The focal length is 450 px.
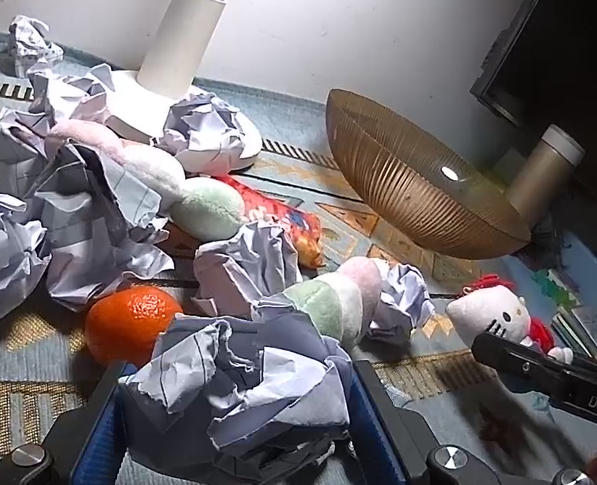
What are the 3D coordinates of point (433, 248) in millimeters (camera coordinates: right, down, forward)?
(130, 5, 414)

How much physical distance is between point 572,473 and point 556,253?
2.396ft

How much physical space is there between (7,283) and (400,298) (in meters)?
0.212

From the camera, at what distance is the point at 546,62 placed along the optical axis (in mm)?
511

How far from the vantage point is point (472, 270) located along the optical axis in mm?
476

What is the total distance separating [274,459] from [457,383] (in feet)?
0.757

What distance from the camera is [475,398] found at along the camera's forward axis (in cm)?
28.3

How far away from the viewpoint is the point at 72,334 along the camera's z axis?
16.4 centimetres

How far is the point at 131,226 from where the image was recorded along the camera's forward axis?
0.166 meters

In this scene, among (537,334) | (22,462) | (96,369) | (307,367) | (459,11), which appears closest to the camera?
(22,462)

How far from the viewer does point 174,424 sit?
86 millimetres

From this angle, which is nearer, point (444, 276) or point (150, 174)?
point (150, 174)

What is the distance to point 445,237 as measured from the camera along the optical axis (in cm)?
38.2

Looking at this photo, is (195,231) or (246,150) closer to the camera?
(195,231)

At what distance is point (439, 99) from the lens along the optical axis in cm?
64.3

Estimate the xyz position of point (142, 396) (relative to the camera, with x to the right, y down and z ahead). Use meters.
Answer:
(-0.032, 0.032, 0.085)

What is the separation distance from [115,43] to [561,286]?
69.1 centimetres

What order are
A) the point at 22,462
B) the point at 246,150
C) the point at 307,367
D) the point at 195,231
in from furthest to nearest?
the point at 246,150, the point at 195,231, the point at 307,367, the point at 22,462

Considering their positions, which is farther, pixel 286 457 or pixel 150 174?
pixel 150 174

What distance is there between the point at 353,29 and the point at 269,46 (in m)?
0.114

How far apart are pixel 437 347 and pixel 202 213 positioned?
0.646 feet

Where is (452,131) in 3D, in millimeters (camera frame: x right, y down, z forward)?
(261, -184, 704)

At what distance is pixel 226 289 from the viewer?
19.9cm
